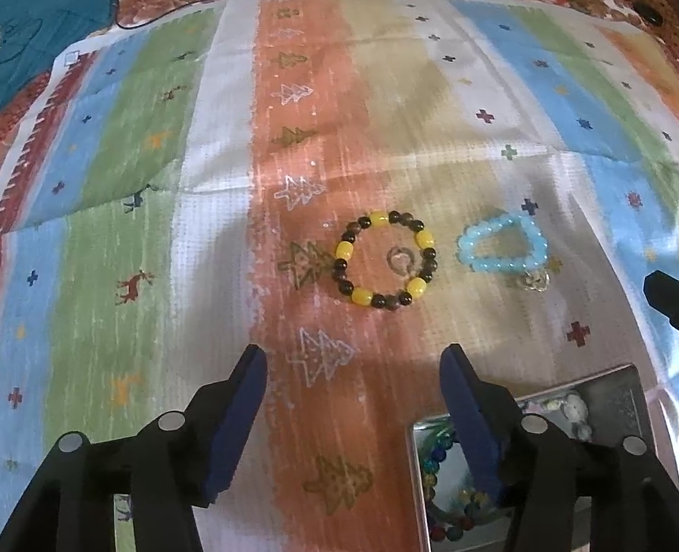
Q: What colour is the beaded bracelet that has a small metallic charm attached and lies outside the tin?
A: The bracelet is light blue.
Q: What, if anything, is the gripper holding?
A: The gripper does not appear to be holding anything.
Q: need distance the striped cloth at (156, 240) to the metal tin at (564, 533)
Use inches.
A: about 11.8 in
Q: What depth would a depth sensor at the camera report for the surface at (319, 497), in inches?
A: about 7.3 in
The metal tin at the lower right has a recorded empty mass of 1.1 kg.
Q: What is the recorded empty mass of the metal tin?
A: 1.1 kg
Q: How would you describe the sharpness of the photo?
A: The photo is somewhat soft and grainy, although the main objects remain recognisable.
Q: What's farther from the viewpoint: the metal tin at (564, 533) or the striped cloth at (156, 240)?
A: the striped cloth
